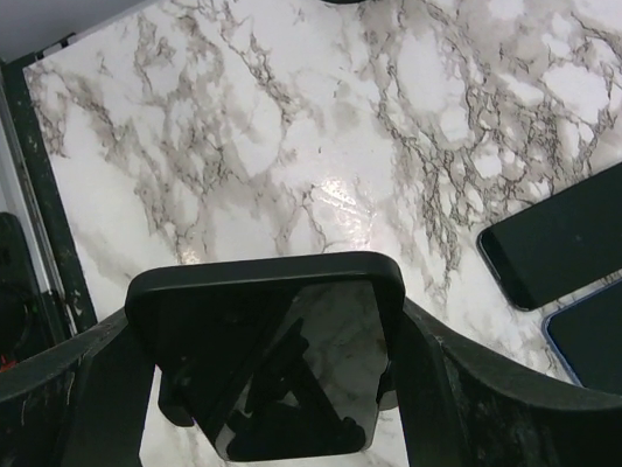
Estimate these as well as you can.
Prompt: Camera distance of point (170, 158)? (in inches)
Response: ~16.5 in.

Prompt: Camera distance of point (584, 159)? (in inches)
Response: ~14.8 in.

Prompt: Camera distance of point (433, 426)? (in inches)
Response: ~3.9 in.

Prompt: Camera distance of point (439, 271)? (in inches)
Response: ~14.5 in.

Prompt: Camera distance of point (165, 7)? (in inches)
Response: ~17.9 in.

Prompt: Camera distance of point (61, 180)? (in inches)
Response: ~16.8 in.

